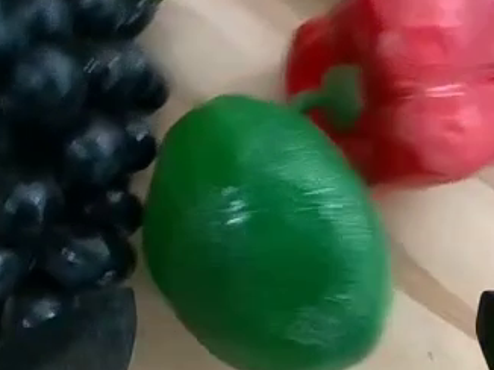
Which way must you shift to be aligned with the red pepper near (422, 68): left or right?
right
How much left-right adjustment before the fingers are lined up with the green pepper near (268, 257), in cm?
left: 1.1 centimetres
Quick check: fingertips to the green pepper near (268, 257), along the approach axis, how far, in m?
0.017 metres
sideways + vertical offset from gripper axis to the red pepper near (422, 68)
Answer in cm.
right: 3.6 centimetres / up: 5.0 centimetres
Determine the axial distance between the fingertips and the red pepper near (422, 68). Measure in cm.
6.2 centimetres
